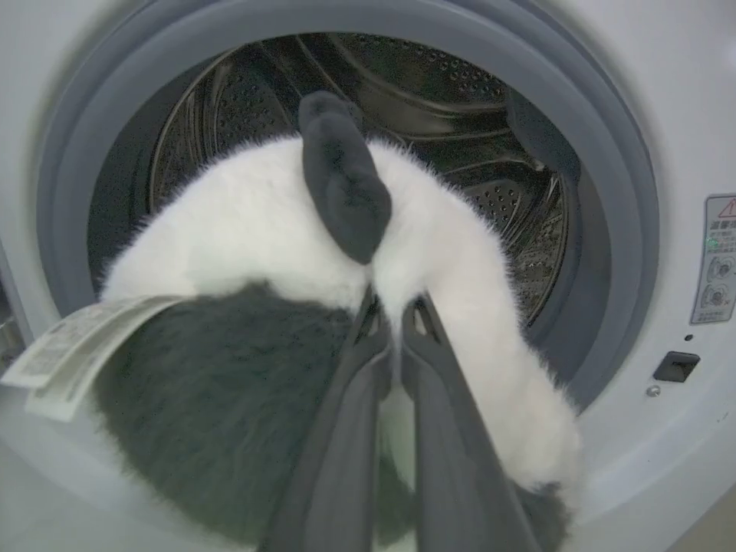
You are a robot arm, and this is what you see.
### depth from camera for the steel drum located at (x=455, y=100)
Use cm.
49.9

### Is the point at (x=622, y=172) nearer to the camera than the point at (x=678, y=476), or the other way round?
point at (x=622, y=172)

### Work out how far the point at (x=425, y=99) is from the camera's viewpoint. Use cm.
50.0

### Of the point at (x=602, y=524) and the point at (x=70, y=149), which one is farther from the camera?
point at (x=602, y=524)

